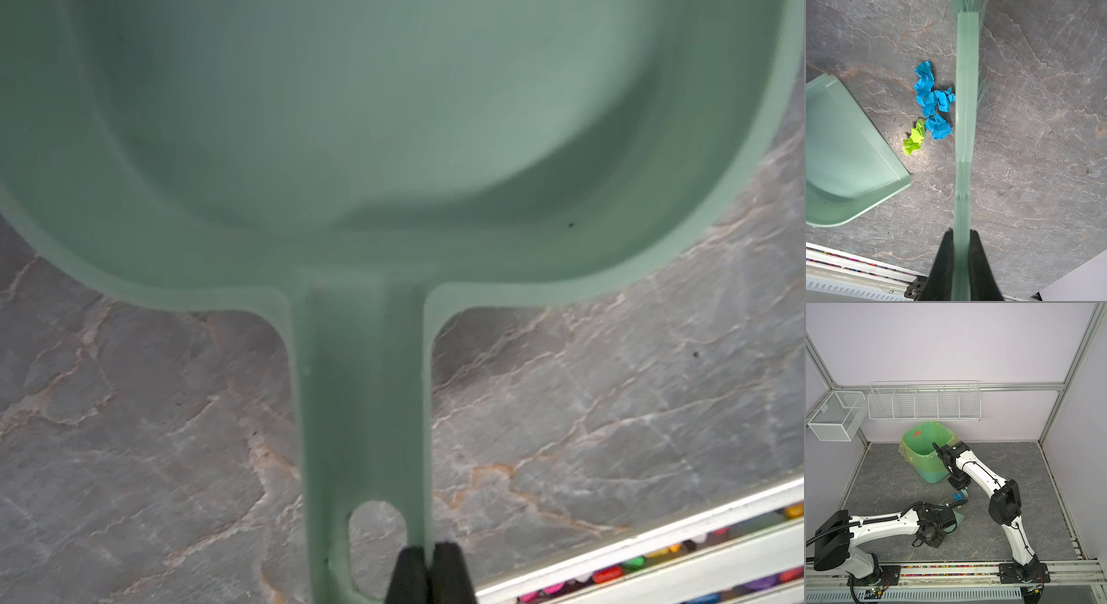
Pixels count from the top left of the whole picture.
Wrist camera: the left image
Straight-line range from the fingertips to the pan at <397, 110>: 95 mm.
